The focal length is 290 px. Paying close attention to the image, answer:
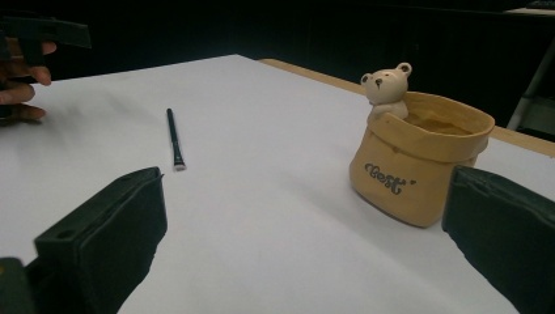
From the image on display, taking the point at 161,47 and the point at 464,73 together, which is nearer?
the point at 161,47

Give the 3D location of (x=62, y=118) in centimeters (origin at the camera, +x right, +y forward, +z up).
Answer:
(-27.1, 35.6, 4.8)

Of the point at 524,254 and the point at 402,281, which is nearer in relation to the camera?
the point at 524,254

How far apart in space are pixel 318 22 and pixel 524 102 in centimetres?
102.3

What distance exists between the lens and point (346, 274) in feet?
0.577

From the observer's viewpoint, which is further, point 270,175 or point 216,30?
point 216,30

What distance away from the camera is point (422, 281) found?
0.565 feet

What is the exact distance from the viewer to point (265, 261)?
183 mm

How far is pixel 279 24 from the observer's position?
1478 millimetres

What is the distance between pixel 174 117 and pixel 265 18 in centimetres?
122.3

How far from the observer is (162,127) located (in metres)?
0.344

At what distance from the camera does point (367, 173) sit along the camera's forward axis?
0.718 feet

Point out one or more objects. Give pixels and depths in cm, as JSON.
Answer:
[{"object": "tan pot", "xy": [419, 173], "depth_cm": 18.7}, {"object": "small cream bear", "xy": [388, 89], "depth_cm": 18.7}]

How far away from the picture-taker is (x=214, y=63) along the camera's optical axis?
60.2 cm

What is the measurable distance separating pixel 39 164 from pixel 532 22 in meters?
1.166

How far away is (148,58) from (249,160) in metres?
1.036

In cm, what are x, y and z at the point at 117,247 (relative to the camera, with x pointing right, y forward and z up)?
(-3.8, 6.7, -2.2)

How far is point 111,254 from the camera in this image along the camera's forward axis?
0.065m
